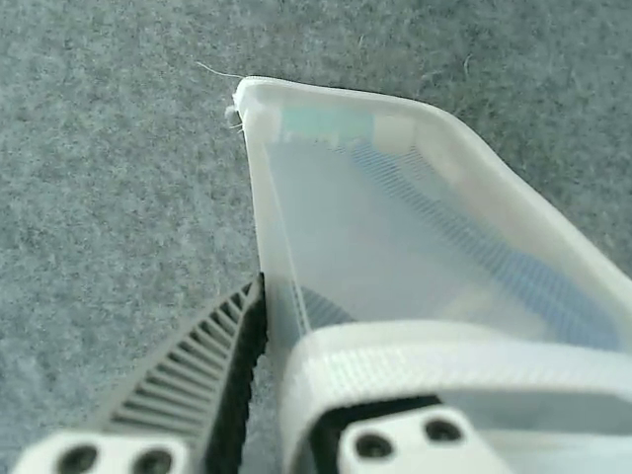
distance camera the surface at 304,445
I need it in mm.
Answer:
Maybe 80 millimetres.
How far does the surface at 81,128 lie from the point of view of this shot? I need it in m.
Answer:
Roughly 0.254 metres.
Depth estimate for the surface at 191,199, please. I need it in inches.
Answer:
Around 10.4 inches.
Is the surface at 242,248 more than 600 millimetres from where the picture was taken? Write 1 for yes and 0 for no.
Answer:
0
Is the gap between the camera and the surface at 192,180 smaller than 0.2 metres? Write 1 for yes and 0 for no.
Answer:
0
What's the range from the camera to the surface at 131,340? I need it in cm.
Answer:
Looks like 26.3 centimetres.
